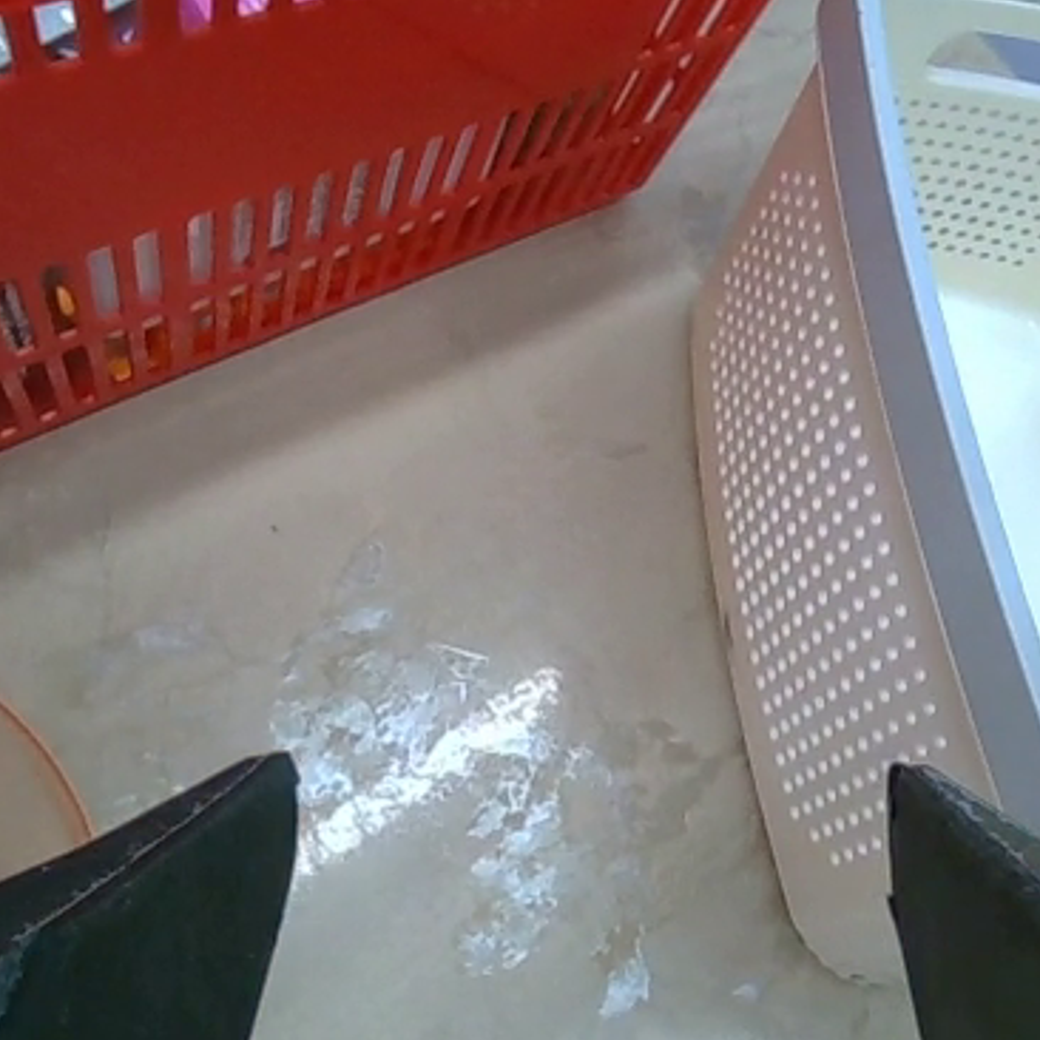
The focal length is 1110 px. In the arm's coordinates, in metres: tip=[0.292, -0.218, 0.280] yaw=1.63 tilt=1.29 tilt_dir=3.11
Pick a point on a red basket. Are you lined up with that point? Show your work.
Red basket: pixel (52, 157)
Where the gripper would land, going straight down: (393, 983)
Gap right in the image ≈ -0.119 m
Gap up in the image ≈ 0.182 m
Image right, in the arm's axes = (cos(yaw), sin(yaw)) = (cos(1.63), sin(1.63)) = (-0.059, 0.998)
Image up, in the arm's axes = (-sin(yaw), cos(yaw)) = (-0.998, -0.059)
Move = gap right × image right + gap up × image up = -0.119 × (-0.059, 0.998) + 0.182 × (-0.998, -0.059) = (-0.175, -0.130) m
New position = tip + move = (0.292, -0.218) + (-0.175, -0.130) = (0.117, -0.348) m
Distance to move = √((-0.175)² + (-0.130)²) = 0.218 m
Lined up (within 0.02 m)? 0.218 ≥ 0.02, so no
